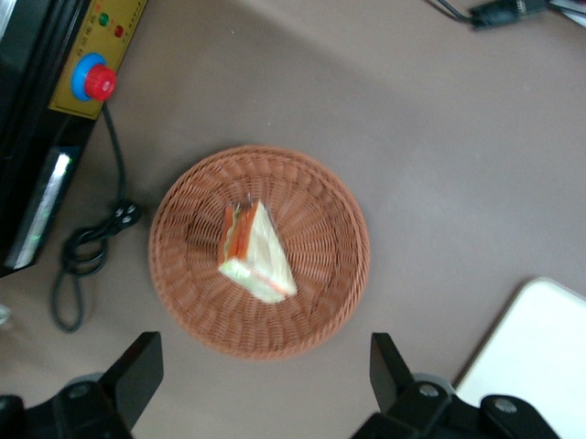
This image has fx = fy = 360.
Along the camera's viewing axis, the sandwich at [254, 255] is 404 mm out.
The picture puts the tray at [540, 357] at a depth of 561 mm.
The surface at [422, 129] lies at a distance from the sandwich at [254, 255] of about 300 mm.
